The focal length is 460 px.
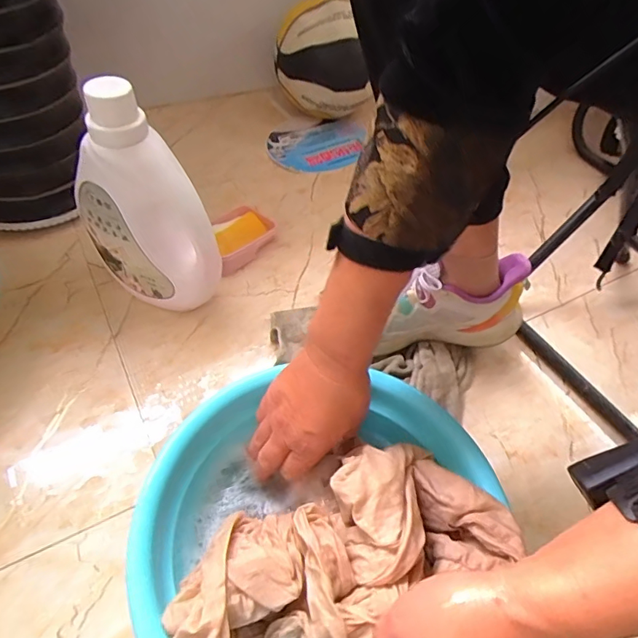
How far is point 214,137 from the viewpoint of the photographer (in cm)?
94.0

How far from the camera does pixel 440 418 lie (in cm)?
42.9

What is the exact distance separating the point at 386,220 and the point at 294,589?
10.97 inches

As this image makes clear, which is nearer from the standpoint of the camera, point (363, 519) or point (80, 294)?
point (363, 519)

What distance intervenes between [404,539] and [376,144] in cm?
27.4

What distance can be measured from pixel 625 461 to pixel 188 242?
48.4 centimetres

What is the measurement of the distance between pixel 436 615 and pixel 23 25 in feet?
2.41

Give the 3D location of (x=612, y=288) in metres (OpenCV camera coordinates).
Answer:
(0.476, -0.049, 0.749)

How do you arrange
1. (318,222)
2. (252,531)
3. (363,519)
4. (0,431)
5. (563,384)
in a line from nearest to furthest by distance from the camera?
1. (363,519)
2. (252,531)
3. (0,431)
4. (563,384)
5. (318,222)

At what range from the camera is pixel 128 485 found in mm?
498

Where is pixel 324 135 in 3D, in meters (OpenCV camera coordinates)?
(0.012, -0.383, 0.963)

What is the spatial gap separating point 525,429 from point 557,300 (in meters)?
0.25

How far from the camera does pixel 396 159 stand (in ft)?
0.94

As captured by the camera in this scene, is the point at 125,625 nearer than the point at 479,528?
No

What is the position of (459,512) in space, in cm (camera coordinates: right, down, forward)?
(11.2, 15.5, 37.0)

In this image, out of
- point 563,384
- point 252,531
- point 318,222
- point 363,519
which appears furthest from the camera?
point 318,222

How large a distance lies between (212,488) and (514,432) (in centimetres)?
36.1

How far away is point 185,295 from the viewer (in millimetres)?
612

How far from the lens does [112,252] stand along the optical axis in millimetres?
594

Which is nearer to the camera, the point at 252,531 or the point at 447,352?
the point at 252,531

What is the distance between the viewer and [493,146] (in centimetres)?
29.4

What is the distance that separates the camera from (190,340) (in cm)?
61.5

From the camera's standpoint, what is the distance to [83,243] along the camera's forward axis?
2.330 feet
